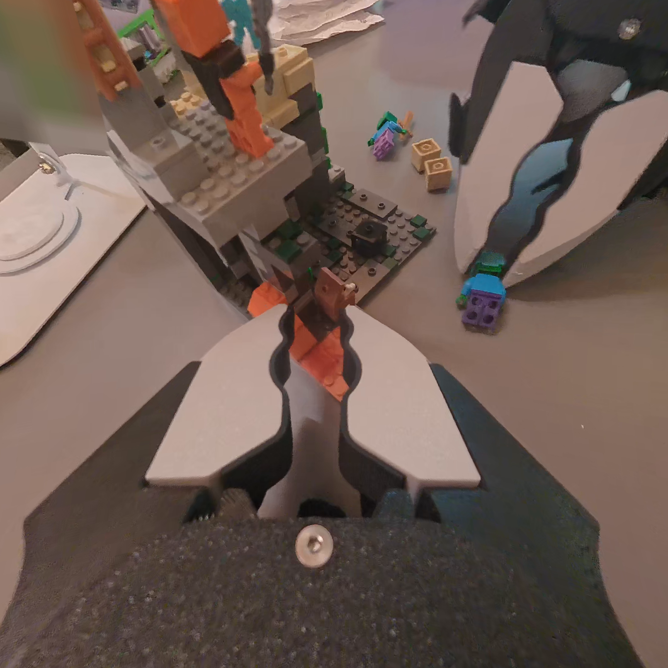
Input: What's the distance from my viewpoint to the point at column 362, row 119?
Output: 11.3 inches.
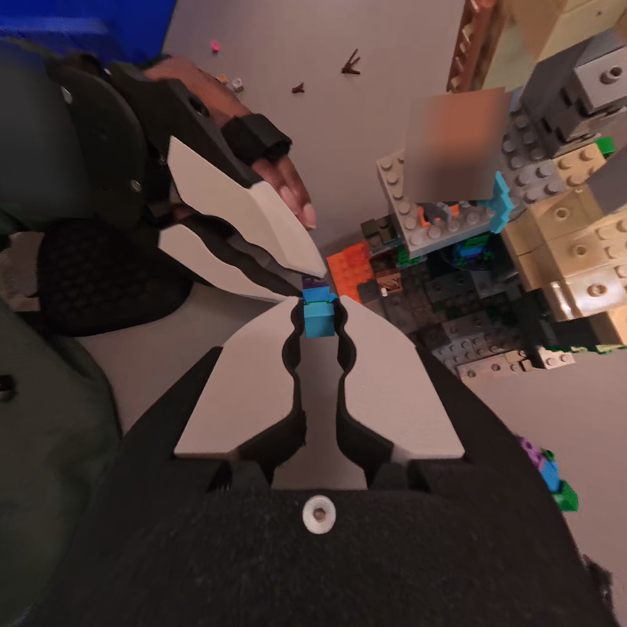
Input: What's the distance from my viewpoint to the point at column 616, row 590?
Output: 6.5 inches.
